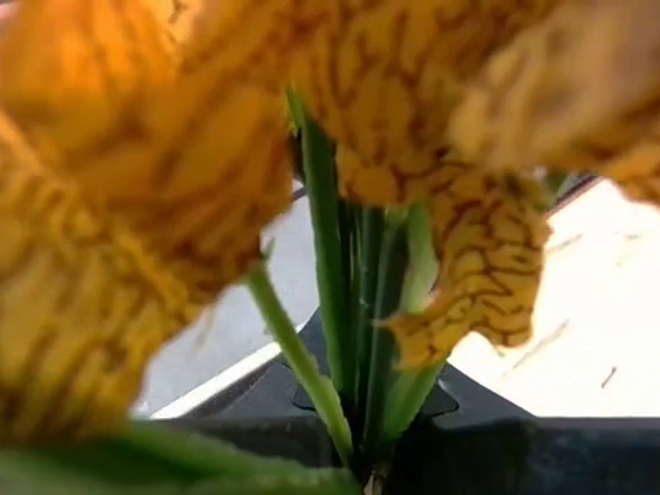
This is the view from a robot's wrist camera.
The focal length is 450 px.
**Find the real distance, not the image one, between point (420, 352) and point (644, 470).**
Around 3.6 centimeters, point to point.

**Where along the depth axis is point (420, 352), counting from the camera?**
Close to 7.0 centimeters.

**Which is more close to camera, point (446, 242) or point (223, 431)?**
Point (223, 431) is closer.

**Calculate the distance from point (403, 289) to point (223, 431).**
I'd say 4.0 centimeters.

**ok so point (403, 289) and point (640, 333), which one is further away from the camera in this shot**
Point (640, 333) is the more distant one.

